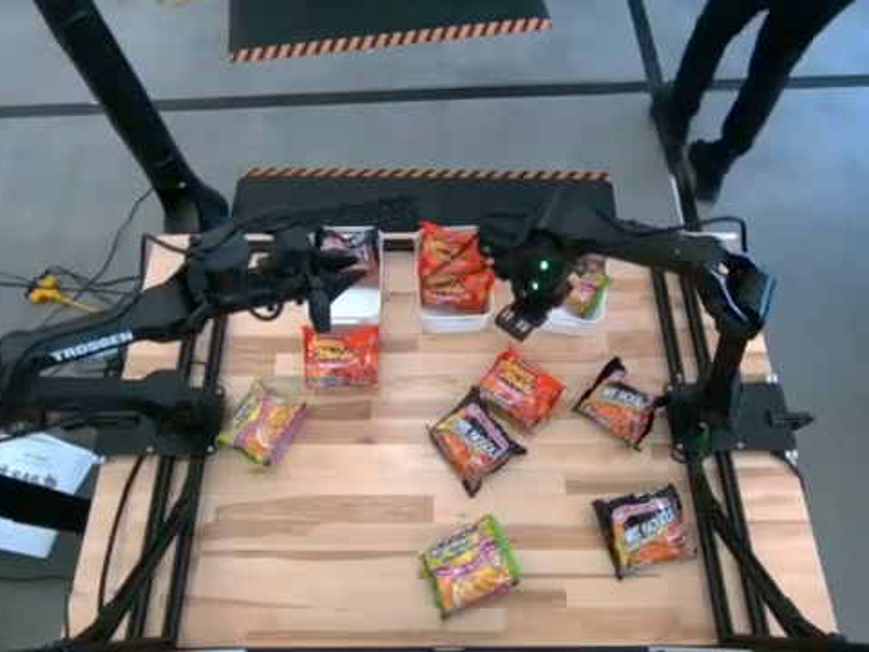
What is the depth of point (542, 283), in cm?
84.4
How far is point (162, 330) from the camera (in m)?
0.73
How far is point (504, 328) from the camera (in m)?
0.88
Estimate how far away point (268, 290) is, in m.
0.78
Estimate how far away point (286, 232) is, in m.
0.76
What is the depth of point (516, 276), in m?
0.89
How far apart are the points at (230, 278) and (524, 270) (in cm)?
41.2
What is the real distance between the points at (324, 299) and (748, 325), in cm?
52.6
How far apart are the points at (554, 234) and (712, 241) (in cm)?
18.4
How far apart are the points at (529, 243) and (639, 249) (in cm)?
13.8
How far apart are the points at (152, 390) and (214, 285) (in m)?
0.27
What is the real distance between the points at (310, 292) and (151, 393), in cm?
32.9
